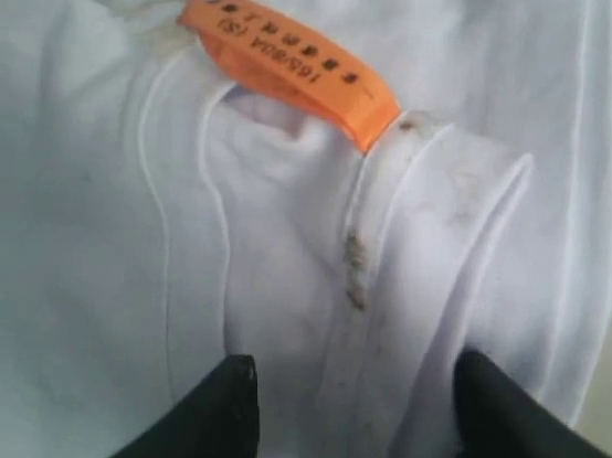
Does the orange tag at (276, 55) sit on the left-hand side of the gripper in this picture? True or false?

true

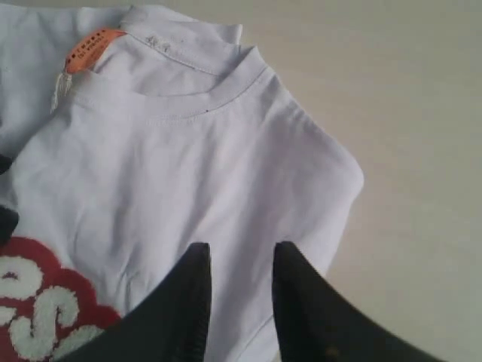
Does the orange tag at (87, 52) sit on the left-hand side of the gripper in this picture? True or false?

true

